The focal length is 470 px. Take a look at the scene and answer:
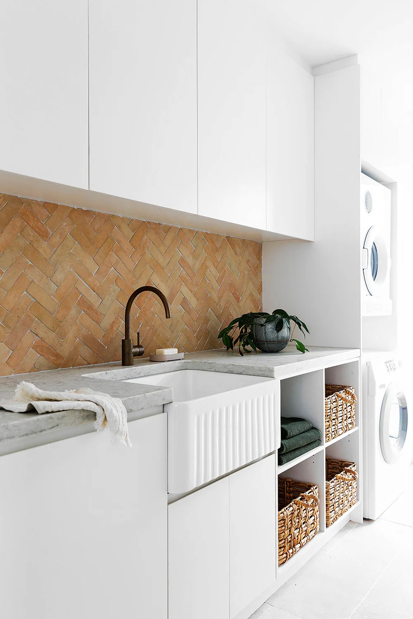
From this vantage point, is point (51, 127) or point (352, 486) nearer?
point (51, 127)

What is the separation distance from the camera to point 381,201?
296 centimetres

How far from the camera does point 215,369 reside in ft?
6.53

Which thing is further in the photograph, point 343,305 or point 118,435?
point 343,305

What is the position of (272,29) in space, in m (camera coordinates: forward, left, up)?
(2.29, -0.32, 1.36)

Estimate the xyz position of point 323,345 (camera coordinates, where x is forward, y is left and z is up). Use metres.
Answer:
(2.68, -0.66, -0.20)

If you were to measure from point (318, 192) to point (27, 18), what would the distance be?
1811mm

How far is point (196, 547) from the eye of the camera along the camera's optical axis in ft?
4.68

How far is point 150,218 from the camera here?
2095mm

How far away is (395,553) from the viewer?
227cm

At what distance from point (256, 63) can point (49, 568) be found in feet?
7.06

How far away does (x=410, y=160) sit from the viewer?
11.3 feet

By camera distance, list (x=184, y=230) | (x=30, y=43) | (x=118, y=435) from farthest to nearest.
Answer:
(x=184, y=230)
(x=30, y=43)
(x=118, y=435)

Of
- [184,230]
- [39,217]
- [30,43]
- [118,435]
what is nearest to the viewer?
[118,435]

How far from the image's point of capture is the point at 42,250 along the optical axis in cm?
174

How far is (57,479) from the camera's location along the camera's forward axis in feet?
3.41

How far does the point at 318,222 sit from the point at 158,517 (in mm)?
1927

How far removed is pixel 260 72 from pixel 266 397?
1527 mm

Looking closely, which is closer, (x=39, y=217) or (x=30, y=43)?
(x=30, y=43)

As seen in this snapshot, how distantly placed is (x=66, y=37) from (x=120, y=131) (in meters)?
0.30

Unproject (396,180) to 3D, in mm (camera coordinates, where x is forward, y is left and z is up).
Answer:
(3139, -1263, 858)

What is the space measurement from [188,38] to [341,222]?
127cm

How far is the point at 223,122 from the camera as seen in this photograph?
200cm
